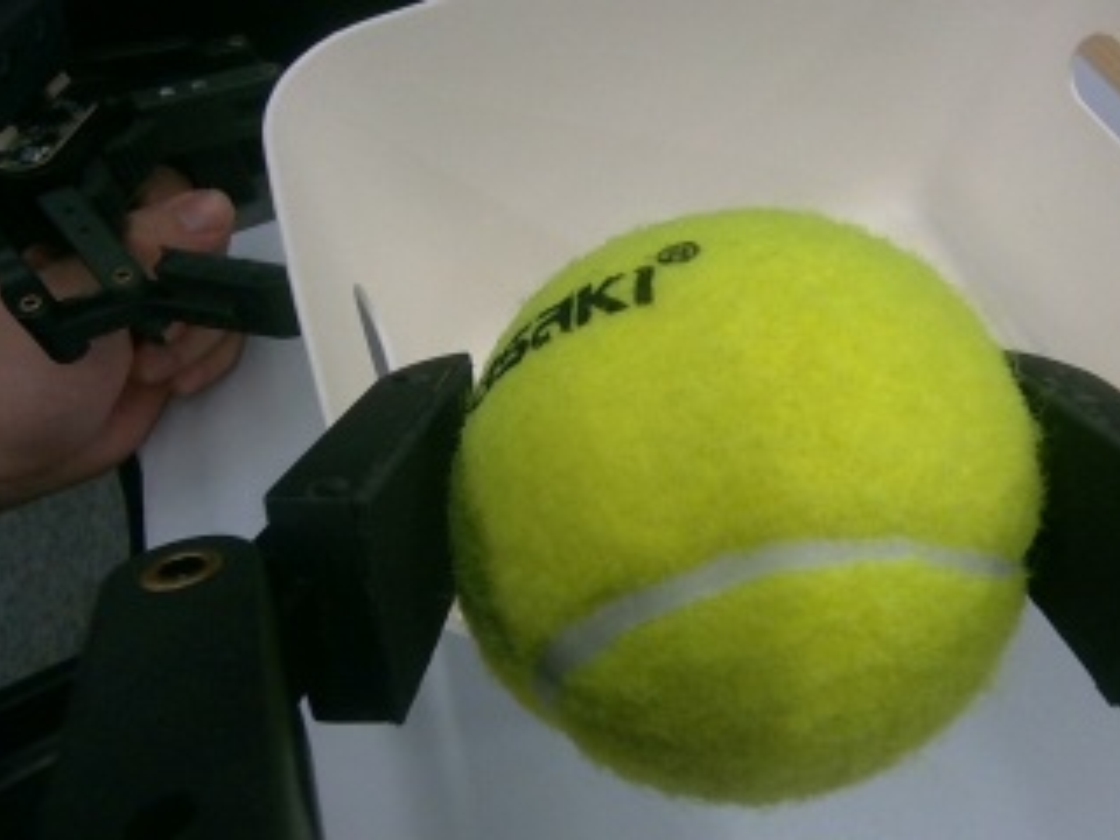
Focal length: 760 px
the yellow-green tennis ball at (750, 481)_width: 61 mm
the yellow-green tennis ball at (750, 481) depth (from camera): 68 mm
